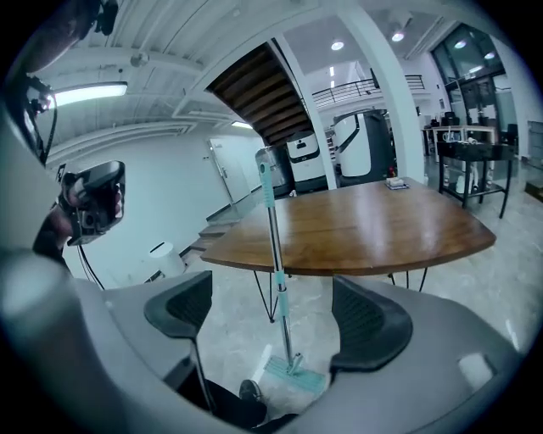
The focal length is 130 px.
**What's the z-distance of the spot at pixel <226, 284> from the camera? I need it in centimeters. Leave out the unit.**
127.5

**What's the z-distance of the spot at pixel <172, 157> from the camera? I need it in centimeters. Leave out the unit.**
226.9

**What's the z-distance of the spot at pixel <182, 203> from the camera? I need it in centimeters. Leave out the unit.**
242.9

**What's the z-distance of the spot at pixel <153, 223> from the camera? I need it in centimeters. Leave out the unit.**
186.5

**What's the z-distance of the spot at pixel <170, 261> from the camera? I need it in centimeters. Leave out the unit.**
154.1

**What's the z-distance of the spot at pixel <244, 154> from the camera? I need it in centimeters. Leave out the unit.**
431.9

